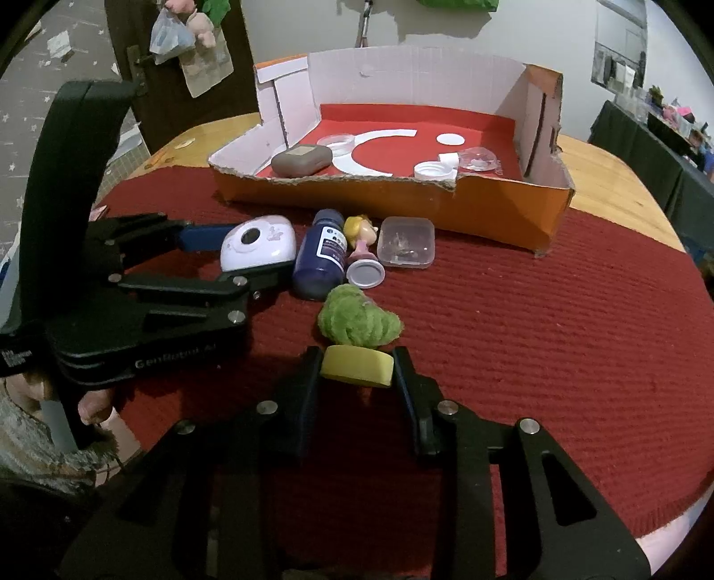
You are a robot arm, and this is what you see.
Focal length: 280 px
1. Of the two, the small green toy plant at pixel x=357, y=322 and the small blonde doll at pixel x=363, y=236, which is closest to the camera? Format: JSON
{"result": "small green toy plant"}
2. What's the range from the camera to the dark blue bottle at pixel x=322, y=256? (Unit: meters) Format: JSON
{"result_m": 0.139}
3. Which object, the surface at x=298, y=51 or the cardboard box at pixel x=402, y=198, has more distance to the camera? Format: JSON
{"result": "surface at x=298, y=51"}
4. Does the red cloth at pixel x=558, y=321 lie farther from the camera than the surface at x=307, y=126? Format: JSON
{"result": false}
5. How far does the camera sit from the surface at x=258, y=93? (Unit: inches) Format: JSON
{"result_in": 8.7}
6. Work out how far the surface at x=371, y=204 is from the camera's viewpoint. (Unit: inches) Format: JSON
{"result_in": 6.4}
